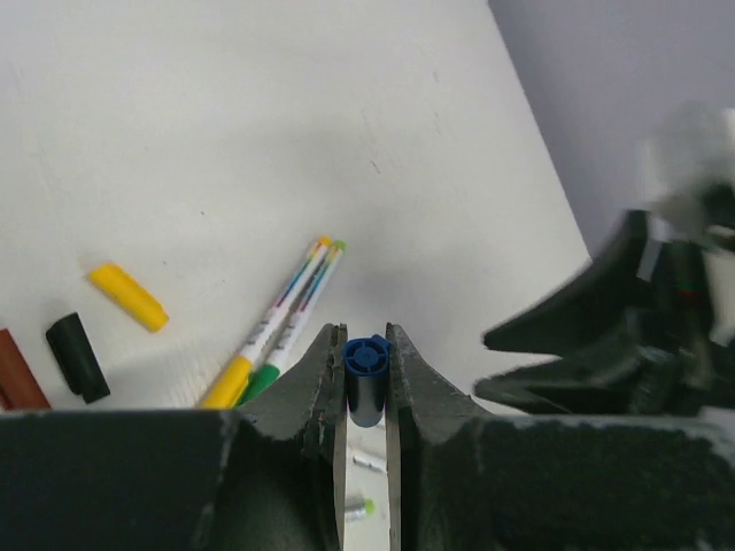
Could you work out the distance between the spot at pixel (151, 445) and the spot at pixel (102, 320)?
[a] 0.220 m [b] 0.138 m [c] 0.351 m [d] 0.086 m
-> [a]
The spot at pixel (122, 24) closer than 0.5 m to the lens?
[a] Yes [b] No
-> [a]
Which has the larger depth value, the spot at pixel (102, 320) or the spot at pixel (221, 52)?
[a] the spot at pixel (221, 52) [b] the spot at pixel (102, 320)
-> [a]
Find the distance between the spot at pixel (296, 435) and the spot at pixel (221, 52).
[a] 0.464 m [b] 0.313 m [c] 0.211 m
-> [b]
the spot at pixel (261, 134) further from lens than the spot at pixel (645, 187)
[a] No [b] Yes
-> [a]
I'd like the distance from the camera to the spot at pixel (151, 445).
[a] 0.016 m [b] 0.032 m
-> [b]
